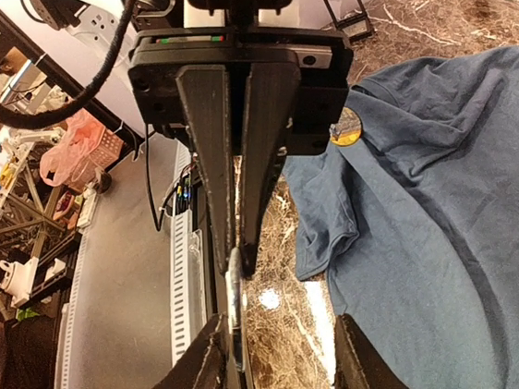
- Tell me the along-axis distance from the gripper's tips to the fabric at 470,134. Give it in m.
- ~0.237 metres
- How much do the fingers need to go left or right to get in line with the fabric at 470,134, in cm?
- right by 21.3 centimetres
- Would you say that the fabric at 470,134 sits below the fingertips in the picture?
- no
